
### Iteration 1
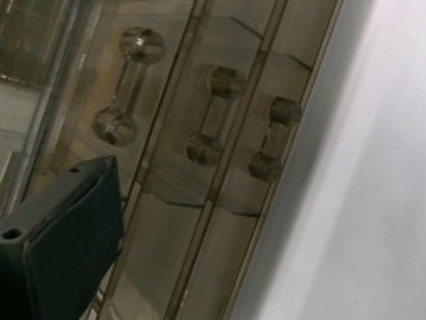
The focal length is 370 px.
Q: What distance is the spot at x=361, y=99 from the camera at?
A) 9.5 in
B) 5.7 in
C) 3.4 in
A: B

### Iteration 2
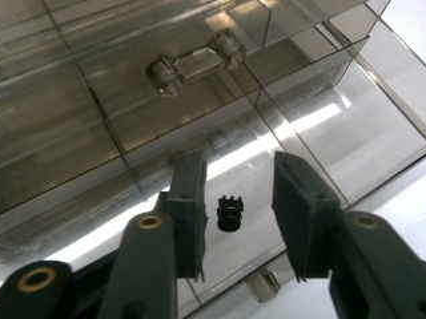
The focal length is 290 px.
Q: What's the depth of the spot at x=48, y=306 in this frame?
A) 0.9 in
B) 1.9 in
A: B
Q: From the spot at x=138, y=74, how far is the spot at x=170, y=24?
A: 0.8 in
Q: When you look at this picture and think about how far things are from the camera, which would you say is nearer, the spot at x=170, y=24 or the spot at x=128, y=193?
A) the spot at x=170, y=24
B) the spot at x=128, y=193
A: A
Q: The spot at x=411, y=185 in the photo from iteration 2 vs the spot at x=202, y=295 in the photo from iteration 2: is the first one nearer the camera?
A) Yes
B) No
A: B
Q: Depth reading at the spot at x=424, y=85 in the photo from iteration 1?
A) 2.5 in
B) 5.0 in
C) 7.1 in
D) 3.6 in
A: B
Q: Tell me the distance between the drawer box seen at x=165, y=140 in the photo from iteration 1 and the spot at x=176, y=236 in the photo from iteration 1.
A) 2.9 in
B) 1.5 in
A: B
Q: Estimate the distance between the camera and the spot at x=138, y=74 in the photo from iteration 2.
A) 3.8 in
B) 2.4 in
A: A
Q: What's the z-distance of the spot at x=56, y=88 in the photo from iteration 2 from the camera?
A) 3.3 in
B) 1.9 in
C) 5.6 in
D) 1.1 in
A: A
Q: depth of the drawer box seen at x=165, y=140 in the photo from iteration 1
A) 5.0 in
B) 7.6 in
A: A
